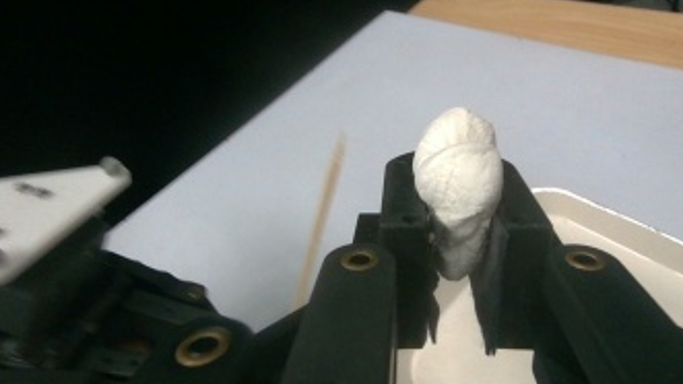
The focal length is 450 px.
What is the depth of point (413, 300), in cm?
8.2
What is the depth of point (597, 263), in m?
0.071
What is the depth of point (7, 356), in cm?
16.1
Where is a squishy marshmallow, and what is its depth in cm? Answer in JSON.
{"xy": [461, 176], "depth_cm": 8.1}
